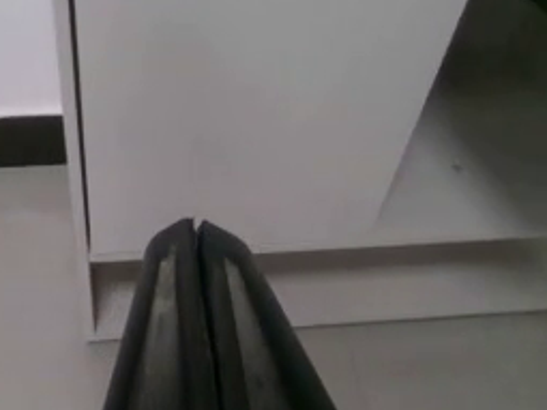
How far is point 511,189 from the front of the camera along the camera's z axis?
30.11 inches

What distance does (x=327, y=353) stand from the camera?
77.6 centimetres

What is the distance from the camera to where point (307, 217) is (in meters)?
0.642

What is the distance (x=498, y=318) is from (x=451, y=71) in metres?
0.287

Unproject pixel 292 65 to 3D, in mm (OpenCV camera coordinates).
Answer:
(10, -98, 518)

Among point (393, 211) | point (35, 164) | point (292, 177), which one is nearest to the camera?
point (292, 177)

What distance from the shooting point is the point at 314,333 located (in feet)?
2.605

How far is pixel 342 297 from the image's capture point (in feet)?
2.622

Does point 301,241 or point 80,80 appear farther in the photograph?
point 301,241

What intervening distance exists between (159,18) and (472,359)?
54.0 centimetres

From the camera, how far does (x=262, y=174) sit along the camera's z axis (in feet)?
1.934

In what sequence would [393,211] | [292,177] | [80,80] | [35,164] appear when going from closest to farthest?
[80,80], [292,177], [393,211], [35,164]

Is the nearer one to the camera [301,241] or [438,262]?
[301,241]

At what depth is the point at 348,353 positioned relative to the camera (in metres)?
0.784

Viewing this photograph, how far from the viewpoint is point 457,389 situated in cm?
78.2

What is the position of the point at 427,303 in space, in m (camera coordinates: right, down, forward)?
(0.168, 0.113, 0.827)

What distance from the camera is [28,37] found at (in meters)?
0.760

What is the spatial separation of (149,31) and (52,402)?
40.0cm

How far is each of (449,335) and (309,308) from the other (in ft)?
0.544

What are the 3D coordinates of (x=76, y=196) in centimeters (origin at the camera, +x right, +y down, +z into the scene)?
(-16.0, -0.8, 54.8)

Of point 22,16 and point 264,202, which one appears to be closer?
point 264,202

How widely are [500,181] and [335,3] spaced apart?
13.88 inches

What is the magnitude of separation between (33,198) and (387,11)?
0.508 m
